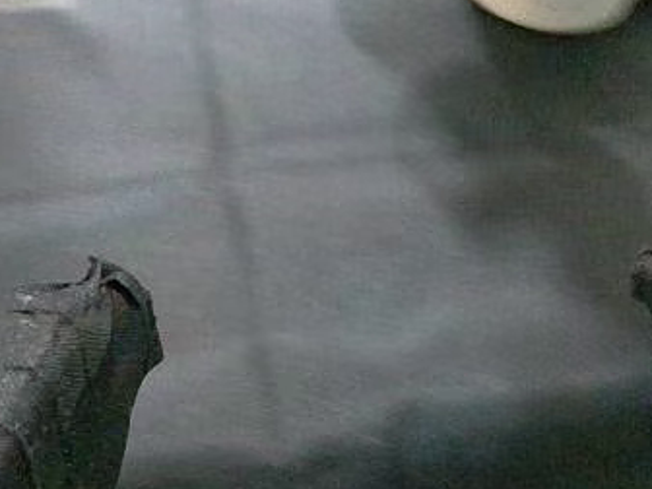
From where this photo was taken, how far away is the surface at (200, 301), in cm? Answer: 16.3 cm
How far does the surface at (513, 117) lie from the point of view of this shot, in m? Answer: 0.210 m
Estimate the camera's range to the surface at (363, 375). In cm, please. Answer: 15.5 cm
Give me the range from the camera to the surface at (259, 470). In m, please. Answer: 0.150 m
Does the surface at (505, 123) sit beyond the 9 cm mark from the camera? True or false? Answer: true
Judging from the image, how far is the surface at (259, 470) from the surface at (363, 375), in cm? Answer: 2.6 cm
